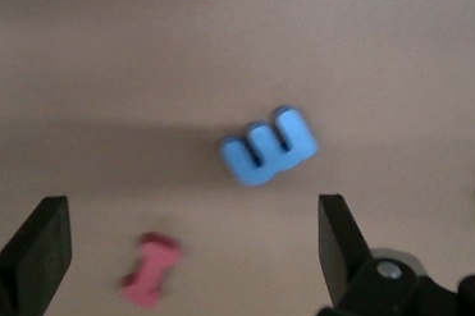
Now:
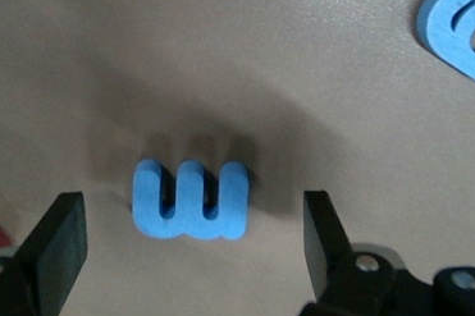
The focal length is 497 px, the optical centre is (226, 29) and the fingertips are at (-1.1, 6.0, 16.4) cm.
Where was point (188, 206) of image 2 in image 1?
[270, 152]
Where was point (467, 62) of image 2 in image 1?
out of view
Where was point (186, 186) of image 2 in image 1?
[260, 139]
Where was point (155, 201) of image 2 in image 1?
[245, 161]
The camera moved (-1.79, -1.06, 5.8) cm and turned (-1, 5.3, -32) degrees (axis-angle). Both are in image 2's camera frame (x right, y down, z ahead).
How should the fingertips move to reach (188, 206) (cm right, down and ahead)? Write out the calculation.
In image 1: (270, 152)
Lens distortion: small
Without the rotation = (270, 152) rotated by (1, -5.3, 32) degrees = (157, 136)
Parallax in y = 136 - 206 = -70 px
Pixels from centre = 136 - 29 = 107 px
Depth = (focal length * move down - pixels from centre * move ahead) / parallax = (497 * (-1.06) - 107 * 5.8) / (-70) = (-526.82 - 620.6) / (-70) = -1147.42 / (-70) = 16.4 cm
Right of the camera = (x - centre x) * depth / focal length = (188 - 226) * 16.4 / 497 = -1.3 cm
Down from the camera = (y - centre y) * depth / focal length = (206 - 29) * 16.4 / 497 = 5.8 cm
Offset = (right, down, depth) - fingertips = (-1.3, 5.8, 16.4) - (-1.1, 6.0, 16.4) = (-0.2, -0.2, 0.0) cm
Would closing now pinch that exact spot? yes
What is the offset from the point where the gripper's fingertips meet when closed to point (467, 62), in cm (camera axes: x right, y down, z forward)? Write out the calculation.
In image 1: out of view, so can't triangulate
Estimated depth: about 14.9 cm
Right of the camera = (x - centre x) * depth / focal length = (467 - 226) * 14.9 / 497 = 7.2 cm
Down from the camera = (y - centre y) * depth / focal length = (62 - 29) * 14.9 / 497 = 1.0 cm
Offset = (right, down, depth) - fingertips = (7.2, 1.0, 14.9) - (-1.1, 6.0, 16.4) = (8.3, -5.0, -1.5) cm
Would closing now pinch that exact spot? no
